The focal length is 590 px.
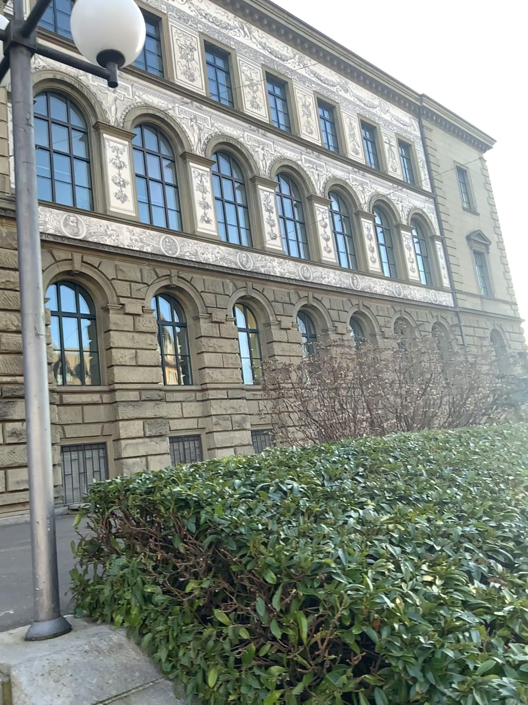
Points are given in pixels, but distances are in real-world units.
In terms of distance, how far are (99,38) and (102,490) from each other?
280cm

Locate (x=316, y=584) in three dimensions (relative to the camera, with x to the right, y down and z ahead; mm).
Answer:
(191, 850, 2086)

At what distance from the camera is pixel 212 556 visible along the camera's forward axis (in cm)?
239

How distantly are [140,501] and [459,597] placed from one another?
1.50 meters

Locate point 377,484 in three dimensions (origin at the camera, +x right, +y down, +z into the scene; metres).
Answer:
(0.54, 0.66, 2.77)

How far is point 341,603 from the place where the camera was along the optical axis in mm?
1951

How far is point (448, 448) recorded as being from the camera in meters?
3.49

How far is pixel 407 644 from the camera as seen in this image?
1782mm

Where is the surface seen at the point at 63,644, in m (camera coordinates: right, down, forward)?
(-0.87, 1.31, 2.56)

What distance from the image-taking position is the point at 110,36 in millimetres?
3744

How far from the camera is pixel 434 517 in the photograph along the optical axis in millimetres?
2521

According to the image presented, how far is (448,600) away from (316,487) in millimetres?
816

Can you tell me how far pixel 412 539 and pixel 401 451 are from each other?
1072 millimetres

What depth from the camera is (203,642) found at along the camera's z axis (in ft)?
7.46

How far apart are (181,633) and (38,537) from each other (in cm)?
89

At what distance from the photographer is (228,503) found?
7.95 ft

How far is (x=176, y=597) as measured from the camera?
2.47m
